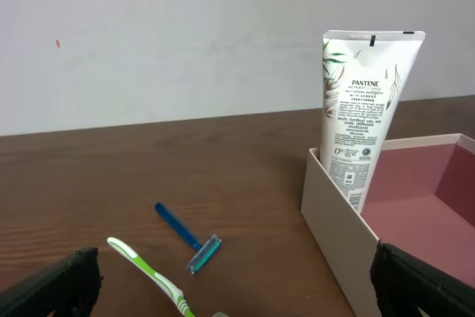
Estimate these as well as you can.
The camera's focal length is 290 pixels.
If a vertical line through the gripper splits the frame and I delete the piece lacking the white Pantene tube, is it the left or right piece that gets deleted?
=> left
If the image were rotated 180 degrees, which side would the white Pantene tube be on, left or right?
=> left
